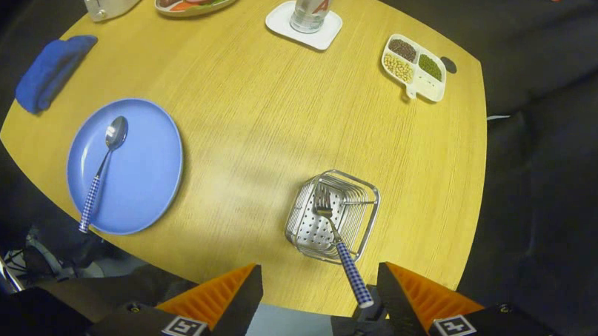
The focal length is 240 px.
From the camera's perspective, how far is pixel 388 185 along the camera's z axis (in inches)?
13.96

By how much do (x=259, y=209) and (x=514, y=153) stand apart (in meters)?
0.667

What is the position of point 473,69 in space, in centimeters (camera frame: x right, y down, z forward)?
(46.2, -31.8, 48.2)

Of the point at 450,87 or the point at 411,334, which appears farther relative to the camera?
the point at 450,87

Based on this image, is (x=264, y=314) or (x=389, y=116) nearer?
(x=389, y=116)

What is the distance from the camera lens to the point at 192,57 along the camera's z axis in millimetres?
332

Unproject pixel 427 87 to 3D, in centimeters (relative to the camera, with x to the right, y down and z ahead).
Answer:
(24.3, -18.3, 40.0)

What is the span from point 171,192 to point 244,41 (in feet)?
0.989

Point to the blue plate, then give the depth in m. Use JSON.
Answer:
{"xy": [147, 172], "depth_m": 0.281}

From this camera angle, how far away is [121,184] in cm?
26.9

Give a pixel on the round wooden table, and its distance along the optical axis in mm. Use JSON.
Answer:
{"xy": [259, 107], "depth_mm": 338}

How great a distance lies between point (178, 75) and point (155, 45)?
0.367ft

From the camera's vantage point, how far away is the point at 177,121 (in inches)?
12.14

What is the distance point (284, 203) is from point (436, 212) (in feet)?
0.859

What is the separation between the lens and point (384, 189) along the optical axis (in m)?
0.351

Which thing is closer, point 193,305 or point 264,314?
point 193,305

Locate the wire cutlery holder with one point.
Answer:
(354, 225)

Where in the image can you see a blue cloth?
[52,72]

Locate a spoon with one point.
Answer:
(103, 166)

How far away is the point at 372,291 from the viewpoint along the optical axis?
1.004ft

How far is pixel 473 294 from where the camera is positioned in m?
0.372

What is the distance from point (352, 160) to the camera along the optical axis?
13.83 inches
